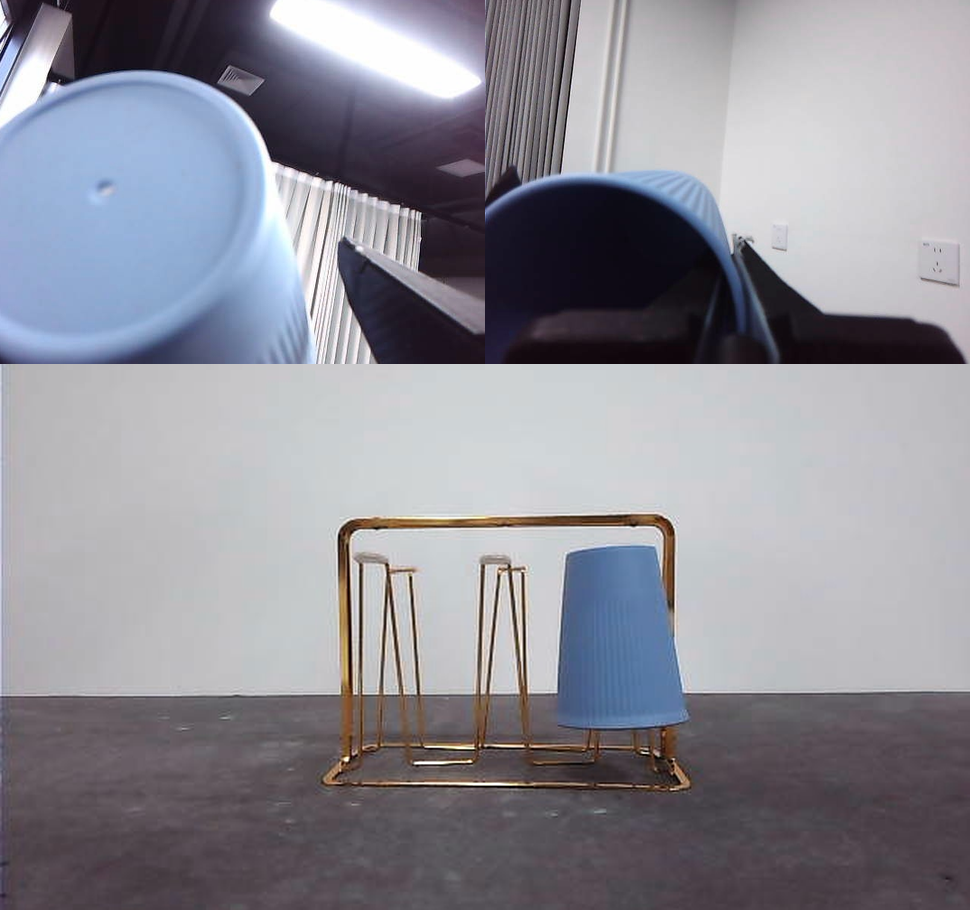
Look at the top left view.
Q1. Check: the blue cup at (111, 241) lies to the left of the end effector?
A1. Yep

